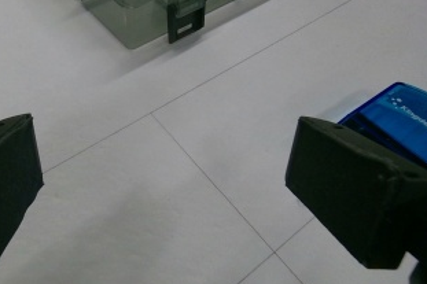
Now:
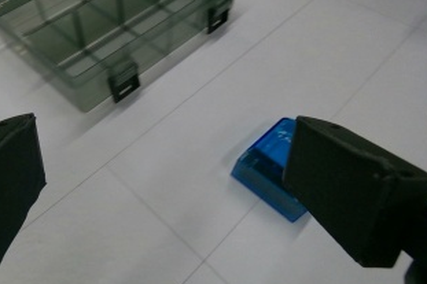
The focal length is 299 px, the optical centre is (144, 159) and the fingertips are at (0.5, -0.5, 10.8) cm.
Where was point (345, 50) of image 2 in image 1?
out of view
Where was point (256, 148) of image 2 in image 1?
[360, 114]
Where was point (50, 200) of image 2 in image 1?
[76, 146]
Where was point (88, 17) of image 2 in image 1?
out of view
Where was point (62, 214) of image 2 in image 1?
[91, 165]
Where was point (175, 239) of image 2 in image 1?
[237, 218]
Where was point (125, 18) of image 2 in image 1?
out of view
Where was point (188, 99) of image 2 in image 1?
[262, 51]
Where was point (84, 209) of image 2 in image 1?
[120, 162]
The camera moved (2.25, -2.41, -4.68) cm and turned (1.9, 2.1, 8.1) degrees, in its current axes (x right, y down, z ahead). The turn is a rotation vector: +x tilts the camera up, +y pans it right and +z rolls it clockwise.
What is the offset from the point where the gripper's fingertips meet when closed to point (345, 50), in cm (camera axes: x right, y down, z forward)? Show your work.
In image 1: out of view, so can't triangulate
Depth ≈ 26.8 cm
Right of the camera ≈ 18.2 cm
Down from the camera ≈ -9.9 cm
Offset = (right, down, depth) − fingertips = (18.2, -9.9, 26.8) − (0.5, -0.5, 10.8) = (17.7, -9.4, 16.0) cm
Would the fingertips close on that exact spot? no
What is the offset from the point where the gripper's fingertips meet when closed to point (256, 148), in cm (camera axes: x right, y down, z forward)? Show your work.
In image 1: (360, 114)
Lens distortion: small
With the camera's turn undone = (360, 114) rotated by (-1.9, -2.1, -8.1) degrees = (335, 97)
Parallax in x = 335 − 256 = 79 px
Pixels from centre = 335 − 144 = 191 px
Depth = (focal length × move right − pixels from centre × move ahead) / parallax = (299 × 2.25 − 191 × (-4.68)) / 79 = (672.75 − (-893.88)) / 79 = 1566.63 / 79 = 19.8 cm
Right of the camera = (x − centre x) × depth / focal length = (256 − 144) × 19.8 / 299 = 7.4 cm
Down from the camera = (y − centre y) × depth / focal length = (148 − 159) × 19.8 / 299 = -0.7 cm
Offset = (right, down, depth) − fingertips = (7.4, -0.7, 19.8) − (0.5, -0.5, 10.8) = (6.9, -0.2, 9.0) cm
Would the fingertips close on that exact spot? no
